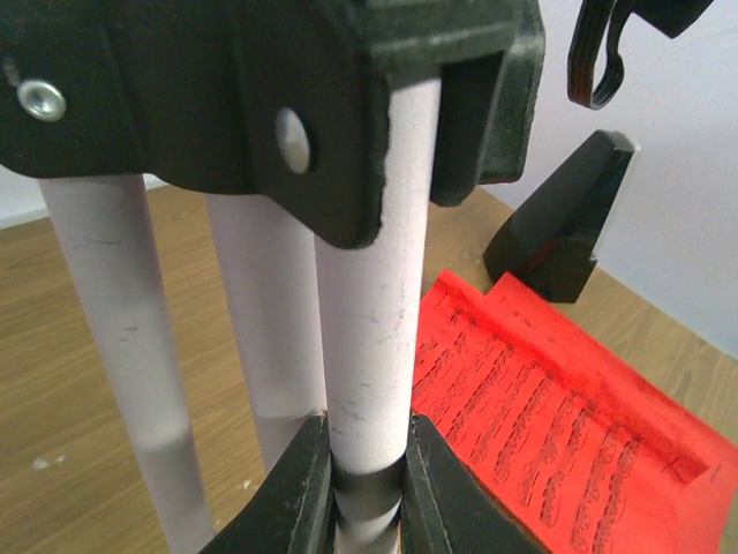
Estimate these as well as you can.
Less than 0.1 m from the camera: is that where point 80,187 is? yep
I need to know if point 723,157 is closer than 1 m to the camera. yep
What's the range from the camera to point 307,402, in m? 0.096 m
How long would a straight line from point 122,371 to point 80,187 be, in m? 0.036 m
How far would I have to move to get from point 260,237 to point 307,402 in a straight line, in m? 0.040 m
